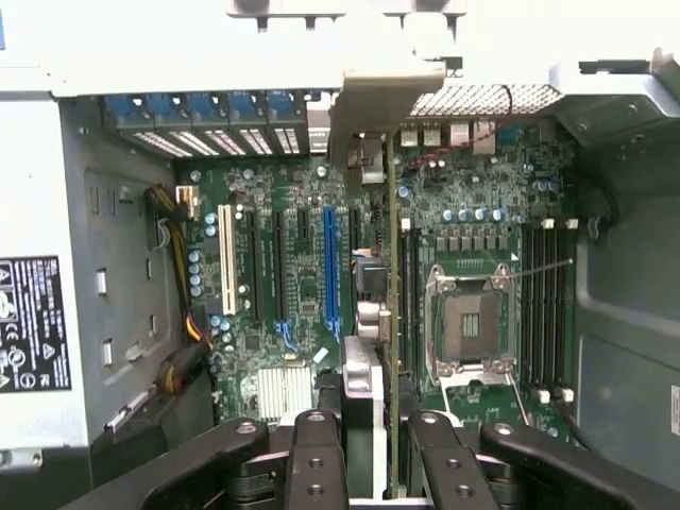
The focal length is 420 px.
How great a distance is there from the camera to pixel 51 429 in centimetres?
19.8

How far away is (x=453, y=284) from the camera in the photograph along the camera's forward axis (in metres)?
0.346

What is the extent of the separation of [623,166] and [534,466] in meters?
0.282

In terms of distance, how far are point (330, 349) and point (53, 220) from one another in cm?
22.1

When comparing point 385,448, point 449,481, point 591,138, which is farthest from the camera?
point 591,138

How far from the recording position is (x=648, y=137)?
25.4cm

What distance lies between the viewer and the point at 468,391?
356 millimetres

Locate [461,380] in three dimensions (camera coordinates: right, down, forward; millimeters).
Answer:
(101, 99, 343)

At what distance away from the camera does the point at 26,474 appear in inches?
7.80

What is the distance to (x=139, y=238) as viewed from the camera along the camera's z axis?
0.269m

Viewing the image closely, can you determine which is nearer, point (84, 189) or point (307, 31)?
point (84, 189)

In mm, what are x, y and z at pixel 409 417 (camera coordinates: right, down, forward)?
(19, 42, 113)

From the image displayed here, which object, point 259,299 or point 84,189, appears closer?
point 84,189

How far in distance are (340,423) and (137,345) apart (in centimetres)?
19.3

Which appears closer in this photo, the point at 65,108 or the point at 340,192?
the point at 65,108

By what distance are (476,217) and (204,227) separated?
0.220 metres

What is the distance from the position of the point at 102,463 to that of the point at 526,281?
1.050 ft

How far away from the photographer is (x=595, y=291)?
33.4 cm

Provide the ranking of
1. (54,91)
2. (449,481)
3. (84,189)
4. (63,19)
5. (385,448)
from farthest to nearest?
(63,19)
(84,189)
(54,91)
(385,448)
(449,481)

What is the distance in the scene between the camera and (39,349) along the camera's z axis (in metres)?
0.194

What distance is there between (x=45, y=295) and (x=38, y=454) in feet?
0.254

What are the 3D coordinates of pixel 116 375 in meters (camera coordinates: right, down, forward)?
(-0.123, 0.064, 0.230)

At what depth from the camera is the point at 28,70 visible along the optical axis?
184mm
